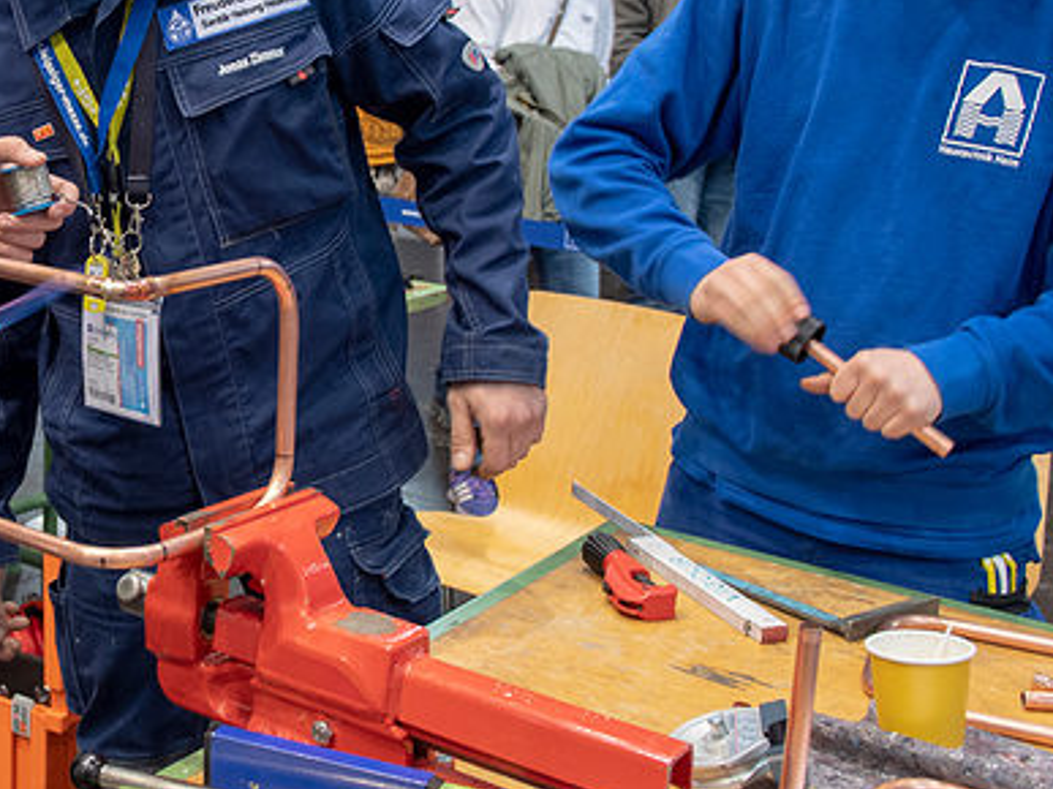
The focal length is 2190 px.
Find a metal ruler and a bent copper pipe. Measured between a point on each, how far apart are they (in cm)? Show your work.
Metal ruler: at (687, 572), depth: about 188.7 cm
Bent copper pipe: at (126, 295), depth: about 186.0 cm
Difference in the image plane: about 53.8 cm
Depth difference = 188.7 - 186.0 = 2.7 cm
Distance = sqrt(difference in the image plane^2 + depth difference^2) = sqrt(53.8^2 + 2.7^2) = 53.9 cm
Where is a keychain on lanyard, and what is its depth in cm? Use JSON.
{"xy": [112, 213], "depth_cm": 208.0}
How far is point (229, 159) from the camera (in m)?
2.084
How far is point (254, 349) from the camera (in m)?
2.094
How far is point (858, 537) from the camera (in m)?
2.112
